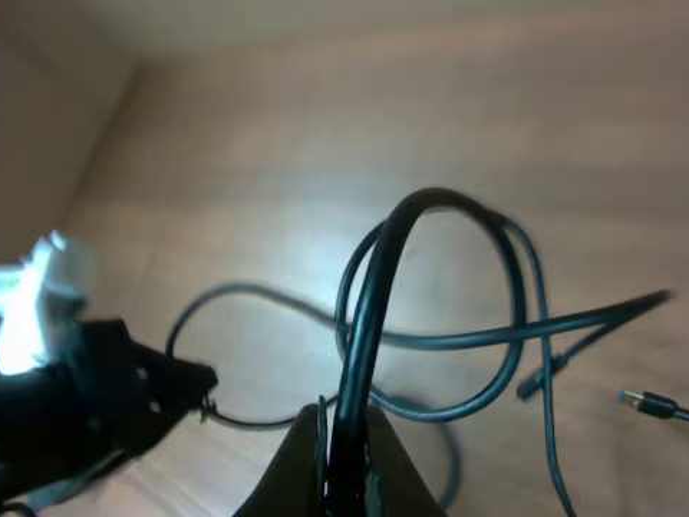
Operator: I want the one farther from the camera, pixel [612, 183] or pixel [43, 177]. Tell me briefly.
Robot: Pixel [43, 177], I'd say.
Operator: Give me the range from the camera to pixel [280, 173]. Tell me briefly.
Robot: Estimated at 59.0 cm.
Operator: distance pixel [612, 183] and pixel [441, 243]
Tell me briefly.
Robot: roughly 15.7 cm
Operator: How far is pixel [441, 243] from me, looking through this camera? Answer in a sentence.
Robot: I'd say 45.7 cm.
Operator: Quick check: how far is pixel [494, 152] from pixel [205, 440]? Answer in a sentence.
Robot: They're about 42.5 cm apart.
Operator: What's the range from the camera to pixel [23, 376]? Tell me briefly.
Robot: Approximately 21.0 cm.
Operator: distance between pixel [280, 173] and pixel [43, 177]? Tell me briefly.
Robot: Looks like 44.8 cm.
